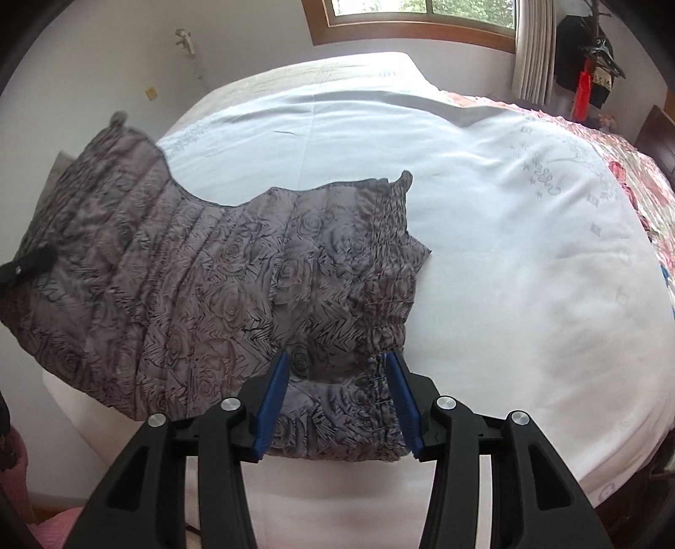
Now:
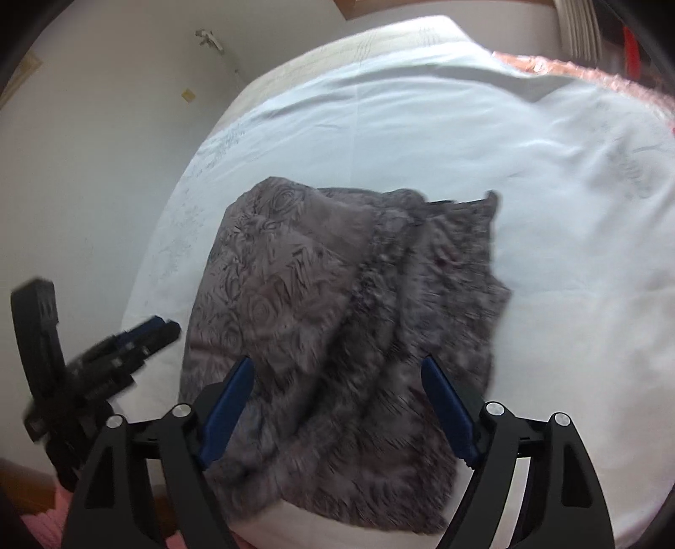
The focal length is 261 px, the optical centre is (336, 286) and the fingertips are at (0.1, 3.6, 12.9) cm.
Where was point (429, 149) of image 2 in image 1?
[369, 154]
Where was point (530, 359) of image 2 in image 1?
[450, 299]
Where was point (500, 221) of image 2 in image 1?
[422, 203]
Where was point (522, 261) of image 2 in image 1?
[442, 230]
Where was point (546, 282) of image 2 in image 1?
[463, 246]
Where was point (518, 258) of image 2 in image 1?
[438, 228]
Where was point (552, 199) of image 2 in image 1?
[469, 192]
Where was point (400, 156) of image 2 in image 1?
[344, 158]
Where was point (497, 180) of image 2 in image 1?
[422, 177]
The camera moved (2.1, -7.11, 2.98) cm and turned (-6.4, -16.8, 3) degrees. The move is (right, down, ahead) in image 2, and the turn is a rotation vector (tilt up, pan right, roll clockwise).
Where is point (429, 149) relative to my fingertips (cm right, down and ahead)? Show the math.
Same point in image 1: (369, 154)
Lens distortion: significant, but it mostly cancels in the depth
With the camera's turn undone = (369, 154) rotated by (6.4, 16.8, -3) degrees = (449, 97)
Shift in y = 97 − 149 = -52 px
Pixels from centre = 97 − 286 = -189 px
Depth = (focal length × move down − pixels from centre × move ahead) / shift = (261 × (-7.11) − (-189) × 2.98) / (-52) = (-1855.71 − (-563.22)) / (-52) = -1292.49 / (-52) = 24.9 cm
Right of the camera ≈ 10.4 cm
Down from the camera ≈ -15.3 cm
Offset = (right, down, depth) − fingertips = (10.4, -15.3, 24.9) − (0.1, 3.6, 12.9) = (10.3, -18.9, 12.0) cm
Between the fingers? no
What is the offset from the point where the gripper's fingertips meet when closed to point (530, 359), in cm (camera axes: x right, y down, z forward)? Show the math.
Same point in image 1: (450, 299)
Lens distortion: too large to triangulate
Depth ≈ 15.0 cm
Right of the camera ≈ 14.5 cm
Down from the camera ≈ 5.5 cm
Offset = (right, down, depth) − fingertips = (14.5, 5.5, 15.0) − (0.1, 3.6, 12.9) = (14.4, 1.9, 2.1) cm
Between the fingers? no
